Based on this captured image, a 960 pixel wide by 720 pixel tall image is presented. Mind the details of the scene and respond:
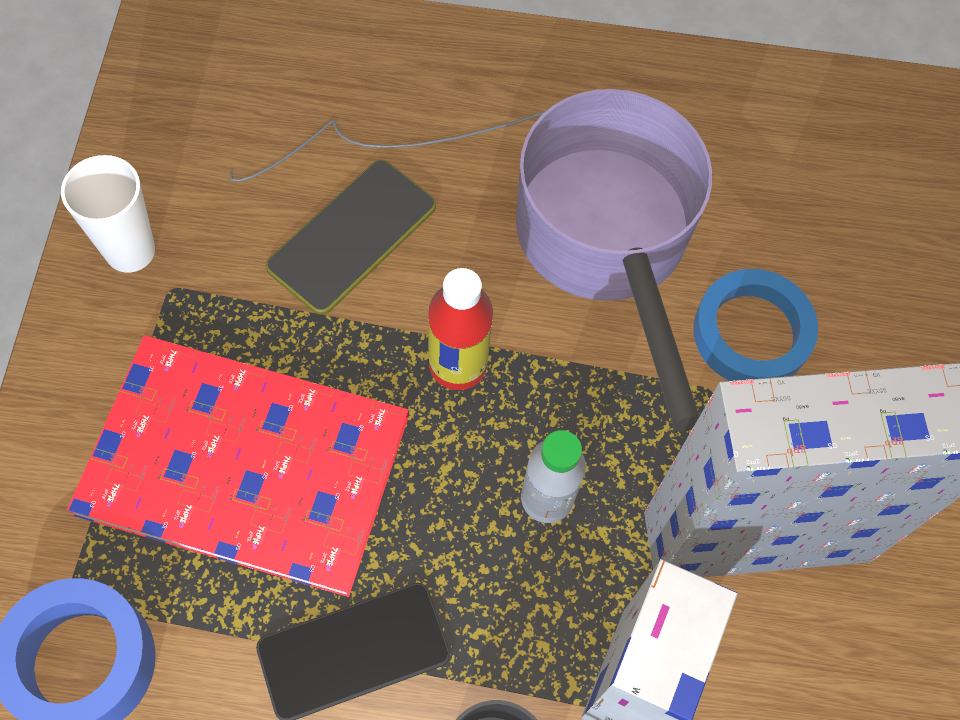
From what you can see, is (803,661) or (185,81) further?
(185,81)

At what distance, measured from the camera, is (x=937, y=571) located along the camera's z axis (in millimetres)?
1022

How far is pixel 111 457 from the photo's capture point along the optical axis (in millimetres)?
1014

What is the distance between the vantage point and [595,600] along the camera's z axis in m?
0.999

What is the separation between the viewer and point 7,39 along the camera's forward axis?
205.9 centimetres

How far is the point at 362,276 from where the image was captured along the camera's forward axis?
3.617 ft

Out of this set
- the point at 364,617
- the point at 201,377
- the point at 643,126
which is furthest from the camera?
the point at 643,126

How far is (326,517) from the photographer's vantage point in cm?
100.0

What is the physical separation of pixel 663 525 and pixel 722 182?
382 millimetres

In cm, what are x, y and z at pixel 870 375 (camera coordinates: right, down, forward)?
(24.9, 1.0, 76.6)

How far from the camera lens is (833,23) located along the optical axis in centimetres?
214.1

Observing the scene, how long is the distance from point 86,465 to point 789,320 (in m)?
0.637

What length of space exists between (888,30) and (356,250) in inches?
55.67

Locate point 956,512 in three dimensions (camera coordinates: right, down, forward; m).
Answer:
(0.414, 0.132, 1.044)

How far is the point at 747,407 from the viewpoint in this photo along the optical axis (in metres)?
0.754

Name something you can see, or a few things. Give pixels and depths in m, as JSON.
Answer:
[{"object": "phone", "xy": [352, 651], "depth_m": 0.966}]

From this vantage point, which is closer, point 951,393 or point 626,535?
point 951,393

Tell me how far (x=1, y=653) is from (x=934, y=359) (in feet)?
2.734
